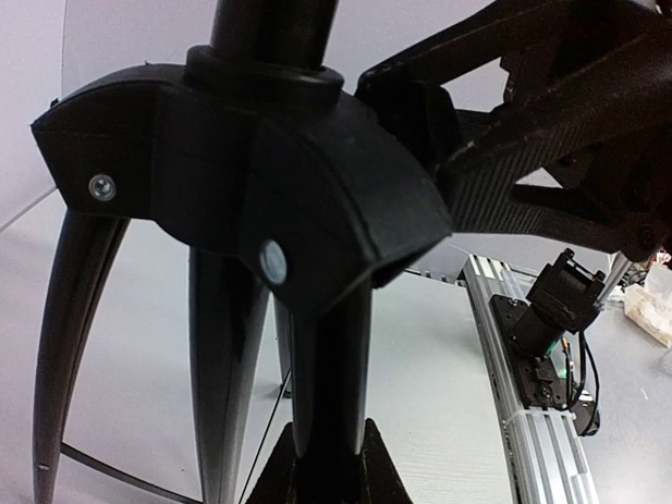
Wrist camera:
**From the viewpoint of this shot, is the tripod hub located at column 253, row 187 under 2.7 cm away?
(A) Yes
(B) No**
B

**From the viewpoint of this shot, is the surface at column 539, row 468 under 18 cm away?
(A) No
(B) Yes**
A

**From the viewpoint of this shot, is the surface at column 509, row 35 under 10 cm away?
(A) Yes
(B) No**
A

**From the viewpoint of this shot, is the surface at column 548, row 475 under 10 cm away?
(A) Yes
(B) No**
B

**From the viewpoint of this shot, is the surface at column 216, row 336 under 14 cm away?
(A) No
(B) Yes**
B

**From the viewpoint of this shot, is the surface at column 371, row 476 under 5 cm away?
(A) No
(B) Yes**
A

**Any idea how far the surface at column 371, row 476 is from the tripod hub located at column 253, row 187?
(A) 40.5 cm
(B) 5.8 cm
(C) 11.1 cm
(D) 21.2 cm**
B

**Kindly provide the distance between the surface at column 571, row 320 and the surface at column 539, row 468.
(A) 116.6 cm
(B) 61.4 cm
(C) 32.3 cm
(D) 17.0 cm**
D

